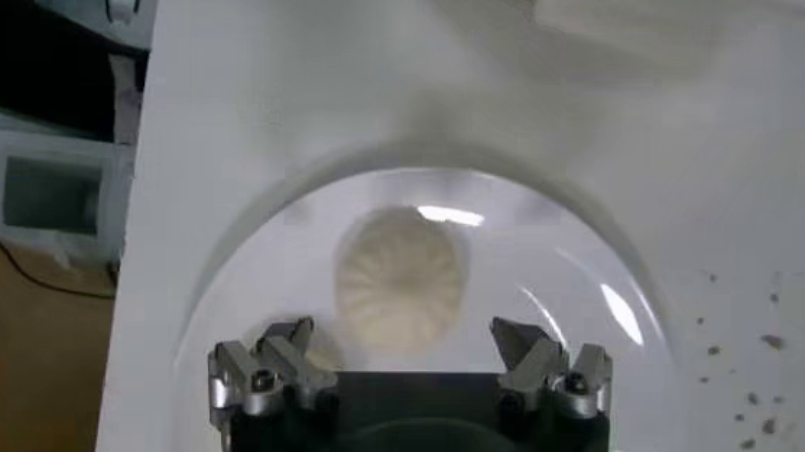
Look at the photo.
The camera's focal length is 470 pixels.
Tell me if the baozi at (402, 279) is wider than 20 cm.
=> Nope
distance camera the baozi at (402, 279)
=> The depth is 31.3 cm.
